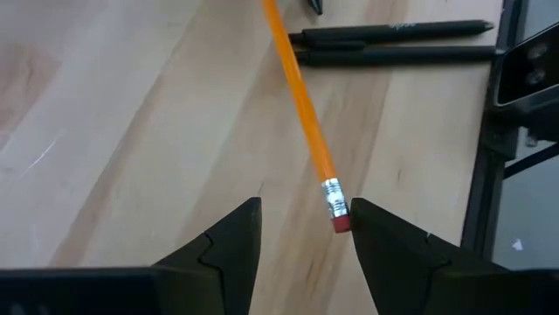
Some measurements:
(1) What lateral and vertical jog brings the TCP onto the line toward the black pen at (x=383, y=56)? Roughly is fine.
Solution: 5cm right, then 6cm up.
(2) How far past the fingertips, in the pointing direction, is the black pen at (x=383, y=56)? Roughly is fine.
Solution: 9cm.
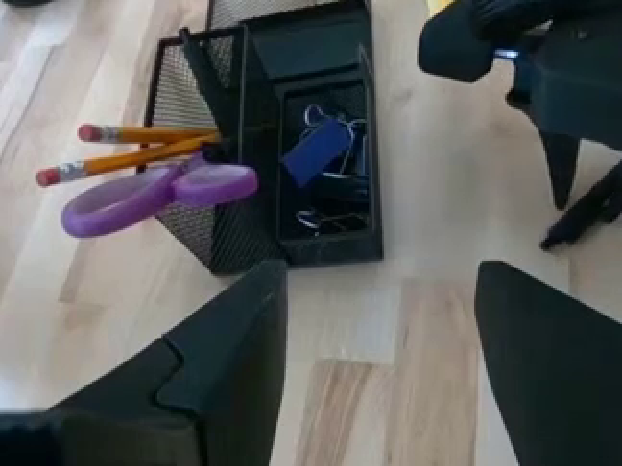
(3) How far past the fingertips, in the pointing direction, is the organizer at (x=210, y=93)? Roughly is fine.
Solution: 25cm.
